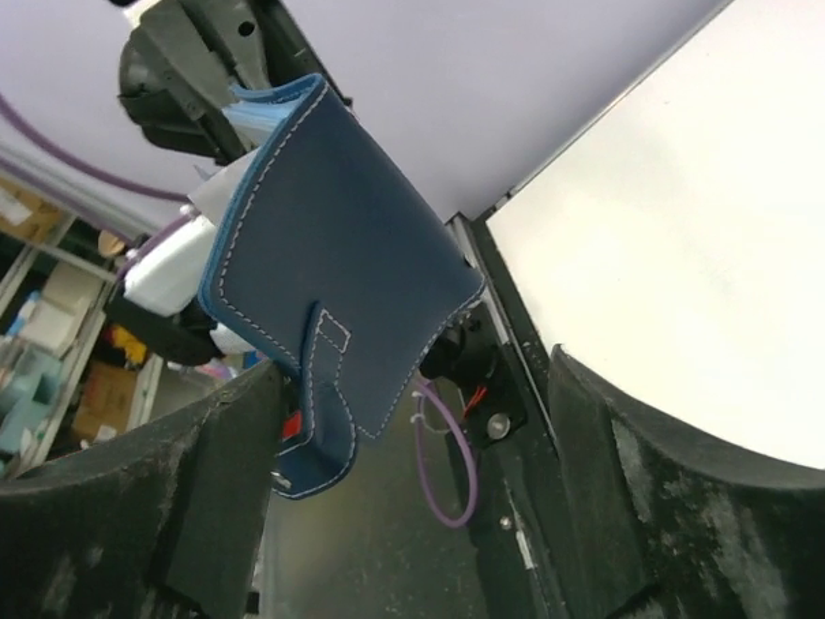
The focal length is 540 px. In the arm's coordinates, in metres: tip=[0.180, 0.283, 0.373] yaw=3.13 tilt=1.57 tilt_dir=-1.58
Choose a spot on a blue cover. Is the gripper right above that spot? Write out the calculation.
Blue cover: pixel (337, 274)
Spot straight below the gripper: (786, 579)
Gap right in the picture ~ -0.012 m
Gap up in the picture ~ 0.026 m
Picture right, in the arm's axes = (cos(yaw), sin(yaw)) = (cos(3.13), sin(3.13)) = (-1.000, 0.012)
Picture up, in the arm's axes = (-sin(yaw), cos(yaw)) = (-0.012, -1.000)
Move = gap right * picture right + gap up * picture up = -0.012 * (-1.000, 0.012) + 0.026 * (-0.012, -1.000) = (0.012, -0.026) m
Target = tip + move = (0.180, 0.283) + (0.012, -0.026) = (0.192, 0.257) m
Length of the move = sqrt(0.012**2 + (-0.026)**2) = 0.029 m
Lined up (within 0.02 m)? 0.029 >= 0.02, so no
